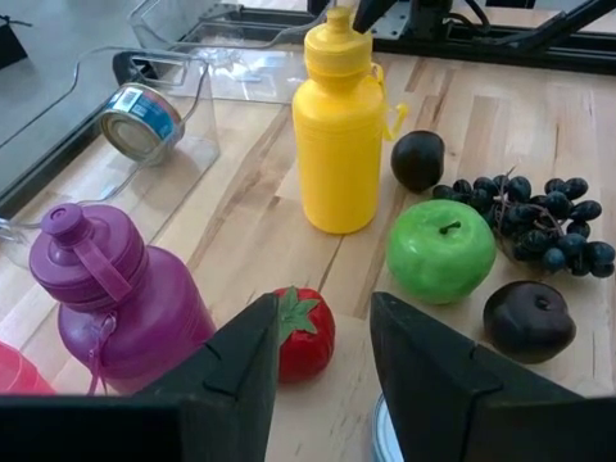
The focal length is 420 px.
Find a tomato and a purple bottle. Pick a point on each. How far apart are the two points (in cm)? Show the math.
Tomato: at (299, 336), depth ≈ 27.3 cm
Purple bottle: at (119, 289), depth ≈ 17.3 cm
Gap in the image plane ≈ 8.9 cm
Depth gap = 27.3 - 17.3 = 10.0 cm
Straight-line distance = √(gap in the image plane² + depth gap²) = √(8.9² + 10.0²) = 13.4 cm
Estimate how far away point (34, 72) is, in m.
2.637
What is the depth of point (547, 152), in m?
0.449
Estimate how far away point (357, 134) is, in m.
0.312
